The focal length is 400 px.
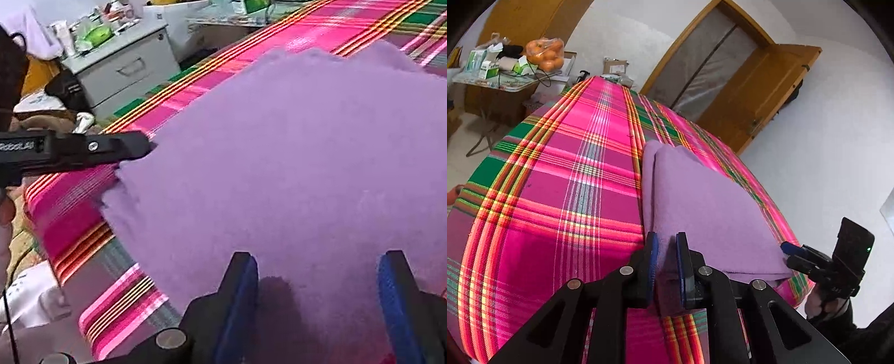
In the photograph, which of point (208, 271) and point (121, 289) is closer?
point (208, 271)

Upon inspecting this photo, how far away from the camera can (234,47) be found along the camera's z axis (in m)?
0.477

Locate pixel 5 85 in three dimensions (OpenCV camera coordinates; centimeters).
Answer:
(-17.4, -6.9, 27.1)

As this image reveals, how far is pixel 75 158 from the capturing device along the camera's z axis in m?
0.247

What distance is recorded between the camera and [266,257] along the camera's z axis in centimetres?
15.8

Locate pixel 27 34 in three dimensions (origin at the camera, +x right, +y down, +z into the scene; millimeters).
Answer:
(-822, -556, 1397)

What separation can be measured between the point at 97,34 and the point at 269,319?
5.056 feet

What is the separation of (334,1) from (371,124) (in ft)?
1.349

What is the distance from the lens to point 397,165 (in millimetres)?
167

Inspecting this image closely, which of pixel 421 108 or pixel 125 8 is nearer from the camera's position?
pixel 421 108

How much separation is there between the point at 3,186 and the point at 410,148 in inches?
9.32

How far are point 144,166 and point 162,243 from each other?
71 millimetres

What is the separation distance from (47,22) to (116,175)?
162.4 centimetres

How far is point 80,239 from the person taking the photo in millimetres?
269

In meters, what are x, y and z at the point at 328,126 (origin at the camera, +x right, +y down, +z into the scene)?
(0.055, -0.029, 0.204)

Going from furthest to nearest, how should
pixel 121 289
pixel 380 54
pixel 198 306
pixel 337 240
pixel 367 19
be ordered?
pixel 367 19 > pixel 380 54 > pixel 121 289 > pixel 337 240 > pixel 198 306

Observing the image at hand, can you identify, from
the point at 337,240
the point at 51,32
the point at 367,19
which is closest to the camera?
the point at 337,240

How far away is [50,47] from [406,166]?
1.586 meters

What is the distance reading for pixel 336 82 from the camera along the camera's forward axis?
0.235 m

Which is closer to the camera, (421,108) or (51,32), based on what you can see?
(421,108)

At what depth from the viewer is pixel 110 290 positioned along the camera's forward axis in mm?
218

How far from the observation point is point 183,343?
0.266 feet

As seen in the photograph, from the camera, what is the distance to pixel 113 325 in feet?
0.647
